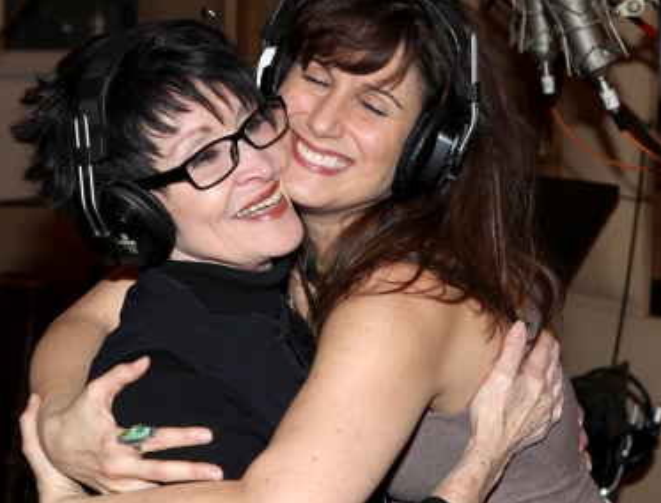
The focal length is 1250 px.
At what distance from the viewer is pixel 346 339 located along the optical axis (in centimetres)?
137

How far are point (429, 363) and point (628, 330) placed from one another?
2.26 metres

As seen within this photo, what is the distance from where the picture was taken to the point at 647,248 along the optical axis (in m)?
3.52

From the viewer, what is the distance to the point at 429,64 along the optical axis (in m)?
1.81

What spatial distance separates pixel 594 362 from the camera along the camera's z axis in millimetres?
3630

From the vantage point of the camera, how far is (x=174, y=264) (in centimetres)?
155

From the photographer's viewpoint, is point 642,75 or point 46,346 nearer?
point 46,346

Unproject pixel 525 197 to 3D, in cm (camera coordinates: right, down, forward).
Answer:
(29, -8, 183)

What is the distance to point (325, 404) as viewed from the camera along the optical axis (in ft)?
4.24

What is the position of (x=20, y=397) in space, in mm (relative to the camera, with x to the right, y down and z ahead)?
(-1196, 565, 4893)

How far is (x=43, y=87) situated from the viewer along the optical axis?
1599mm

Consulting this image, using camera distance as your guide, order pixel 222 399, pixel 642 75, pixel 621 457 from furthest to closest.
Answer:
pixel 642 75
pixel 621 457
pixel 222 399

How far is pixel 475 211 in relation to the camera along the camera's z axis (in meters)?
1.73

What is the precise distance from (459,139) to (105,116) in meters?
0.51

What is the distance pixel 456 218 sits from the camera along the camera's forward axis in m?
1.71

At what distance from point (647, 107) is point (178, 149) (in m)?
2.19

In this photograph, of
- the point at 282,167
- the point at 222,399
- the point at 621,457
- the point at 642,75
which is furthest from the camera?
the point at 642,75

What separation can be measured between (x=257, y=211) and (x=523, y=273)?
1.24ft

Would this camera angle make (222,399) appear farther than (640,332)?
No

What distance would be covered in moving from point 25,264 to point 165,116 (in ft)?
12.3

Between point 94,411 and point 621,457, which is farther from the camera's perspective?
point 621,457

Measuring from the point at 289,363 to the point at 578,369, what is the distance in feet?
7.64

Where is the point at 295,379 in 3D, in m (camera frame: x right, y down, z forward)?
(-0.04, 0.15, 1.48)
